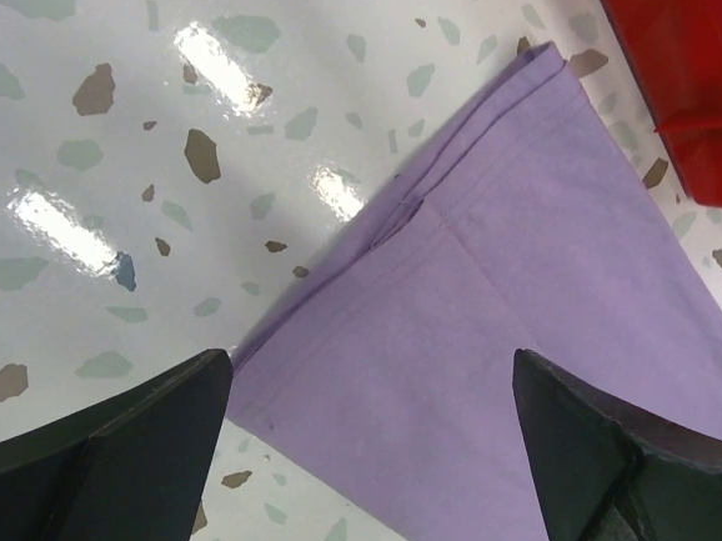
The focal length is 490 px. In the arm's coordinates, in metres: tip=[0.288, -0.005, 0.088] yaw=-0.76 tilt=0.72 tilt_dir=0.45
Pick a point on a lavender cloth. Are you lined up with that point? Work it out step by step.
Lavender cloth: pixel (520, 235)
Where the gripper would land, going straight down: (325, 303)
Error right in the picture ~ 0.100 m
Error up in the picture ~ 0.029 m
Picture right, in the arm's axes = (cos(yaw), sin(yaw)) = (cos(-0.76), sin(-0.76)) = (0.725, -0.689)
Picture up, in the arm's axes = (-sin(yaw), cos(yaw)) = (0.689, 0.725)
Move = error right * picture right + error up * picture up = 0.100 * (0.725, -0.689) + 0.029 * (0.689, 0.725) = (0.092, -0.048) m
New position = tip + move = (0.288, -0.005) + (0.092, -0.048) = (0.380, -0.053) m
Distance to move = sqrt(0.092**2 + (-0.048)**2) = 0.104 m
Lined up (within 0.02 m)? 0.104 >= 0.02, so no
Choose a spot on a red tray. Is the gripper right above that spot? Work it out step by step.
Red tray: pixel (701, 38)
Where the gripper would land, going straight down: (325, 303)
Error right in the picture ~ 0.149 m
Error up in the picture ~ 0.116 m
Picture right, in the arm's axes = (cos(yaw), sin(yaw)) = (cos(-0.76), sin(-0.76)) = (0.725, -0.689)
Picture up, in the arm's axes = (-sin(yaw), cos(yaw)) = (0.689, 0.725)
Move = error right * picture right + error up * picture up = 0.149 * (0.725, -0.689) + 0.116 * (0.689, 0.725) = (0.188, -0.019) m
New position = tip + move = (0.288, -0.005) + (0.188, -0.019) = (0.476, -0.024) m
Distance to move = sqrt(0.188**2 + (-0.019)**2) = 0.189 m
Lined up (within 0.02 m)? 0.189 >= 0.02, so no
